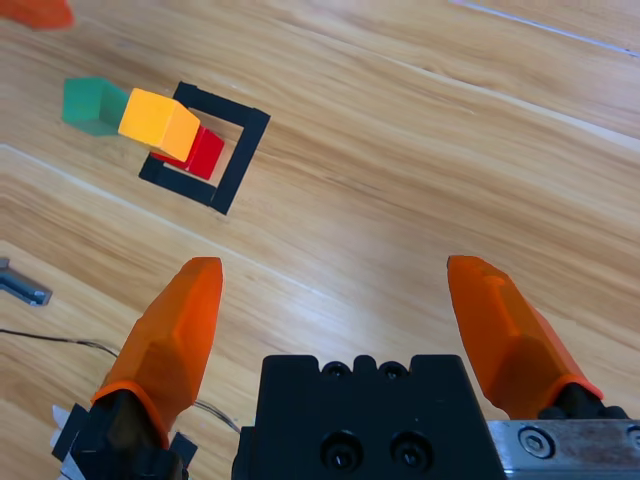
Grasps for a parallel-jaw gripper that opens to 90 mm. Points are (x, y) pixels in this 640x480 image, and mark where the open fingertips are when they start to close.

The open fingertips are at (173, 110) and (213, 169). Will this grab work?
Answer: No

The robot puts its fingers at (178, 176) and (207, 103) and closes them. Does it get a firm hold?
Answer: Yes

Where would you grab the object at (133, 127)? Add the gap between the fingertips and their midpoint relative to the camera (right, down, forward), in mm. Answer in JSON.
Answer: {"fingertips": [[154, 164], [184, 99]], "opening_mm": 59, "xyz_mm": [-126, -97, 326]}

